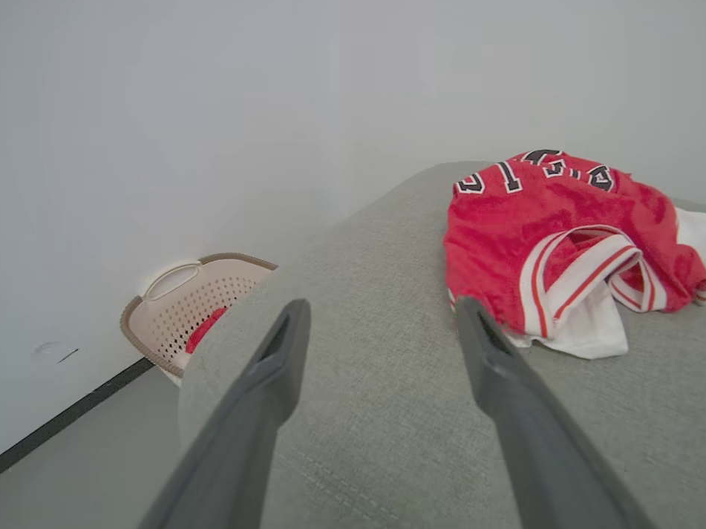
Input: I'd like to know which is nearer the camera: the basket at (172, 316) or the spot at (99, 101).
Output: the spot at (99, 101)
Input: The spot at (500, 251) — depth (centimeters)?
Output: 26.8 cm
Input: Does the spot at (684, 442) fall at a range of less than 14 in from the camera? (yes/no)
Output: yes
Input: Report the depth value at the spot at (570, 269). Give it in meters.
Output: 0.234 m
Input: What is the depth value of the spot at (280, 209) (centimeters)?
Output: 85.1 cm
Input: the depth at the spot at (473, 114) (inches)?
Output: 25.0 in
